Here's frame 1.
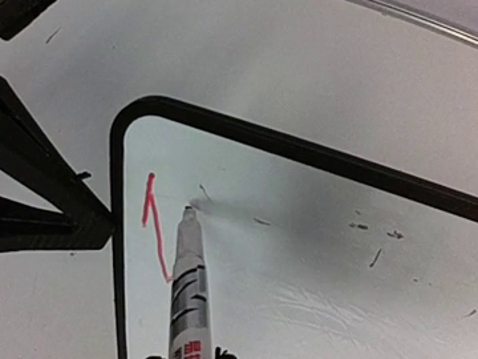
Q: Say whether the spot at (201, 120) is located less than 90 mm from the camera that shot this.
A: No.
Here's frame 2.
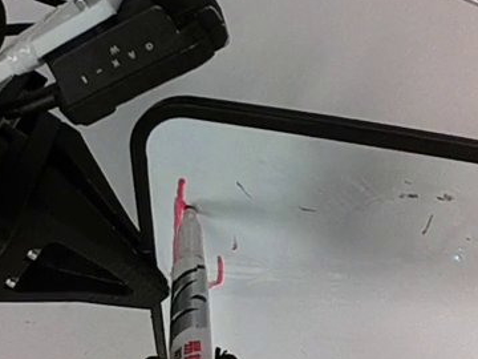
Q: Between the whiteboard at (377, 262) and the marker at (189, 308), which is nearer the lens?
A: The marker.
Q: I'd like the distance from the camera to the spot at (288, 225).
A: 150 mm.
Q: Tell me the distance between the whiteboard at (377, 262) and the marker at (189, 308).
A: 73 mm.
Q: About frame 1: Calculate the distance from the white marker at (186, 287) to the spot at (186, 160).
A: 48 mm.
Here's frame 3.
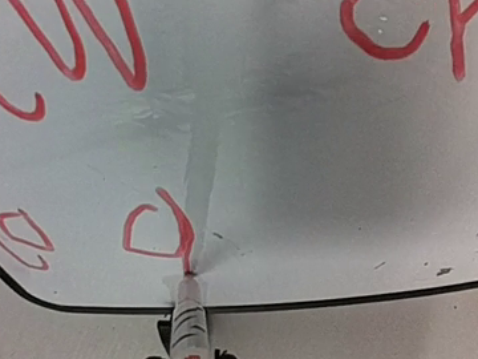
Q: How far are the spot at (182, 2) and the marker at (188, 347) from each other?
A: 72 mm.
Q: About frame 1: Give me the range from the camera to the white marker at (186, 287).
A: 119 mm.
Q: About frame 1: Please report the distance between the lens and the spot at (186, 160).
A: 151 mm.
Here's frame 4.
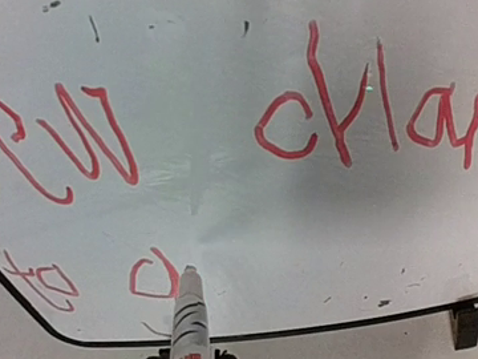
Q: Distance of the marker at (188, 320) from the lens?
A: 108 mm.
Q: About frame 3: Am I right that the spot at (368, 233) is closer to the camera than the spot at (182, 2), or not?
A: No.
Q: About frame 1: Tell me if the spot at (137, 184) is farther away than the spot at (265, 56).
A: No.
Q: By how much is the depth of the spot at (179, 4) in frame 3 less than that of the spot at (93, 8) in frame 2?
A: 25 mm.
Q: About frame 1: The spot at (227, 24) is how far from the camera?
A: 463 mm.
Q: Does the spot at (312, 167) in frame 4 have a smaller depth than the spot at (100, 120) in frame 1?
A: Yes.
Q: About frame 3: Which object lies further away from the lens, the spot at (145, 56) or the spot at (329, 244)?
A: The spot at (329, 244).
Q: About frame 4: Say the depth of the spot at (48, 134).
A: 141 mm.
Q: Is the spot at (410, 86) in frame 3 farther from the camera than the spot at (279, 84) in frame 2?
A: No.
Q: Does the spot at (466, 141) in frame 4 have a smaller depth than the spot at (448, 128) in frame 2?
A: Yes.
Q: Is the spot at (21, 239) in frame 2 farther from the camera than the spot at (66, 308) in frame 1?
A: No.
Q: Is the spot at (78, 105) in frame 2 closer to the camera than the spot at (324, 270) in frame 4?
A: Yes.
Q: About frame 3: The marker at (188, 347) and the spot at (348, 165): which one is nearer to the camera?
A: The marker at (188, 347).
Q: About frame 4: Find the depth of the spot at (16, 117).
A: 136 mm.
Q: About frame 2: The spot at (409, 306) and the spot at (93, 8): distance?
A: 147 mm.
